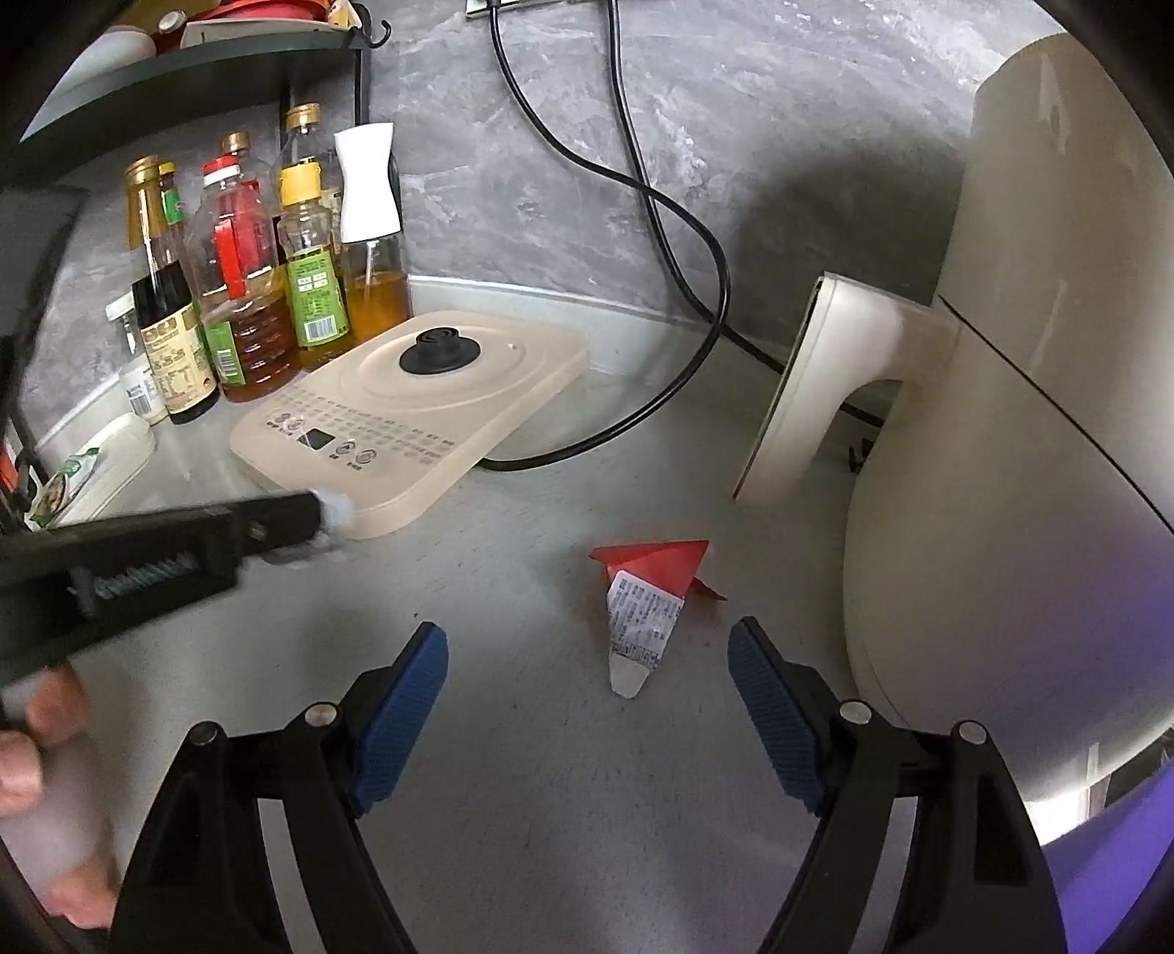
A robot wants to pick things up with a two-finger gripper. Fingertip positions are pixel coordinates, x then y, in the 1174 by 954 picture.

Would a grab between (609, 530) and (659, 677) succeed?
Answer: No

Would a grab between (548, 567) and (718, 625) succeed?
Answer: Yes

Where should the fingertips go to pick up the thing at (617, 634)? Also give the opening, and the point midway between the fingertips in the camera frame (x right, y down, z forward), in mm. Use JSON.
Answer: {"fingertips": [[564, 605], [705, 636]], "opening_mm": 56, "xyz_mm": [18, 45, 167]}

